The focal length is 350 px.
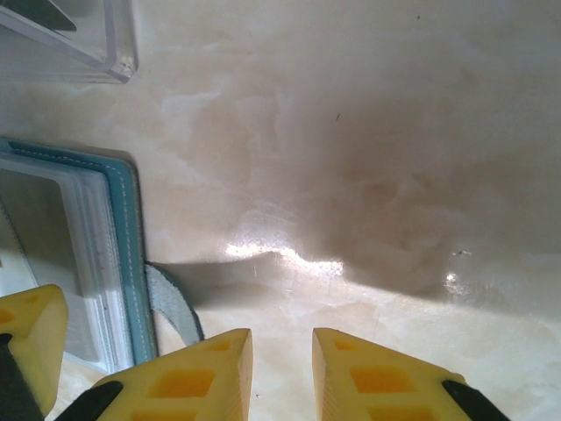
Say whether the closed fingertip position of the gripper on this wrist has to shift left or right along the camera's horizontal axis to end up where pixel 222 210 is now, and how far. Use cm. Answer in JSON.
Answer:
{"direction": "left", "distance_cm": 2.0}

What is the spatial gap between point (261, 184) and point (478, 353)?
83 mm

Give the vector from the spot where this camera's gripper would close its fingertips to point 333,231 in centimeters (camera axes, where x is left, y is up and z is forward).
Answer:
(-1.5, 3.0, 1.0)

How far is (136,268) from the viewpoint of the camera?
0.13 meters

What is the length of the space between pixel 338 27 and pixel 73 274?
0.13m

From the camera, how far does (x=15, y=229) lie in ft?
0.45

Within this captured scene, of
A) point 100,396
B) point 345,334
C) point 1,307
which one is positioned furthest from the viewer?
point 1,307

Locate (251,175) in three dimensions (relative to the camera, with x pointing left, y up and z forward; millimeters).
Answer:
(9, 12, 106)

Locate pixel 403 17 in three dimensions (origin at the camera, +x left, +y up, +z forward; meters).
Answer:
(-0.028, 0.044, 0.077)

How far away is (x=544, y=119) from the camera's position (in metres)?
0.08

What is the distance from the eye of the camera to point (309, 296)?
4.54 inches

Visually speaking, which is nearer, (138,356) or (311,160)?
(311,160)

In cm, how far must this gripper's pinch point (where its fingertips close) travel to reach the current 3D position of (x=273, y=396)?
6.1

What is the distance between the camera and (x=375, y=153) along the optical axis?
0.09m

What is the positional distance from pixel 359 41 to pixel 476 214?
52mm

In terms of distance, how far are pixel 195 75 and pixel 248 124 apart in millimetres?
21

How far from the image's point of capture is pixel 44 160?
12.8 centimetres

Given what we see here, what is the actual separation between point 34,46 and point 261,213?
0.10m

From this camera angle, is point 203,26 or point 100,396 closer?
point 100,396

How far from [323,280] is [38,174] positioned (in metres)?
0.11

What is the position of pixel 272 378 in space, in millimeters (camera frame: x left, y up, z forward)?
(3, -65, 136)

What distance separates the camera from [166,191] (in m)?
0.12

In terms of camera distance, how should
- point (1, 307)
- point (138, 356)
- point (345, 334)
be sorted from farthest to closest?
point (138, 356) > point (1, 307) > point (345, 334)

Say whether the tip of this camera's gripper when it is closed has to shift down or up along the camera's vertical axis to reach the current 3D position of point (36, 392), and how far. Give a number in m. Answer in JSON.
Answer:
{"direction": "down", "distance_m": 0.020}

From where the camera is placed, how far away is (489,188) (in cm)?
8.4

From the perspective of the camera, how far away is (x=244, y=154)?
10.4 cm

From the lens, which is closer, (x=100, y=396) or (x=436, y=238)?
(x=100, y=396)
